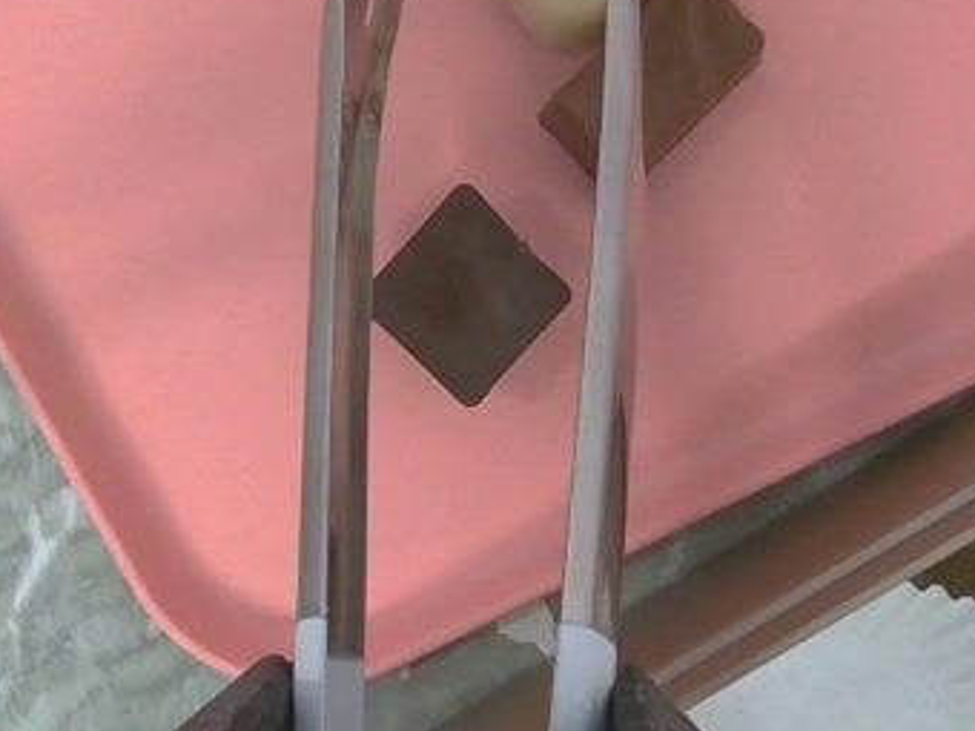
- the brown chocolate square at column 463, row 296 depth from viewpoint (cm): 21
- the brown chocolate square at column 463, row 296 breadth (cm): 3
